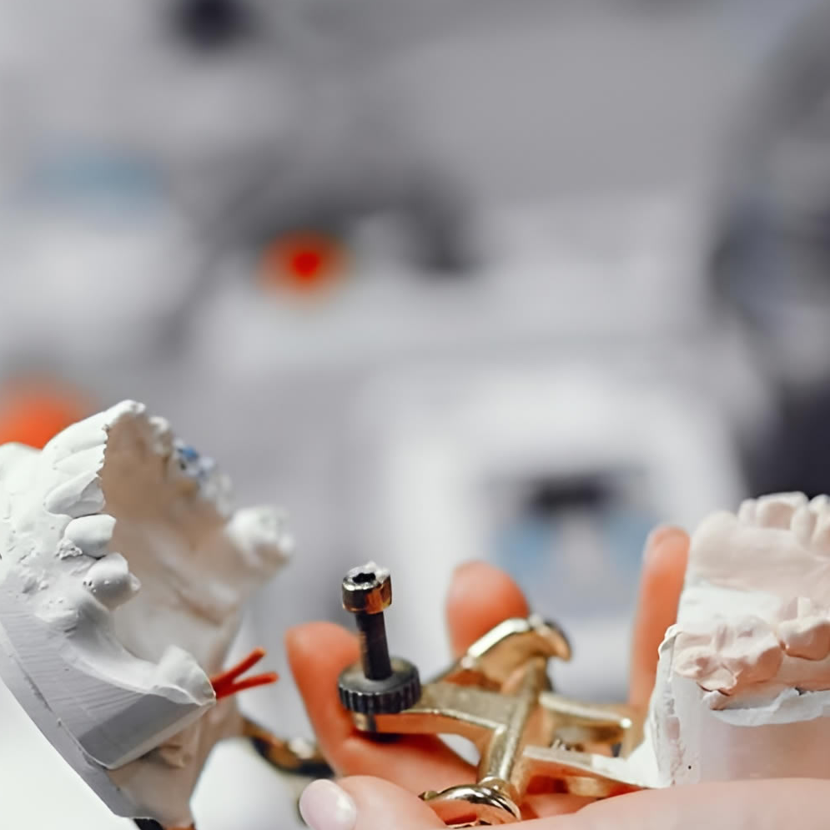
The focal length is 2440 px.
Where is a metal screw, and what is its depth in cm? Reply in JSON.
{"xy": [369, 617], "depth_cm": 52.1}
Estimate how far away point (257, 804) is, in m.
0.69
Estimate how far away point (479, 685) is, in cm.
55.8
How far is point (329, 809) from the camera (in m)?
0.48
